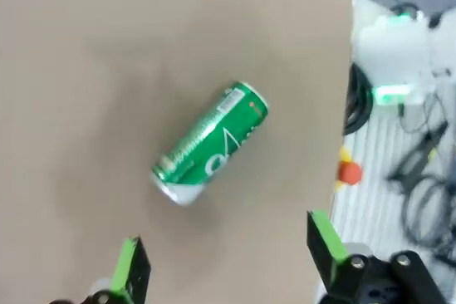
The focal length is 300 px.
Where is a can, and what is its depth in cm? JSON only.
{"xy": [211, 141], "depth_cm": 28.7}
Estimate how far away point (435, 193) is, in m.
0.617
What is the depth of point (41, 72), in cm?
28.4
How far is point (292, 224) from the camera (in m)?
0.369
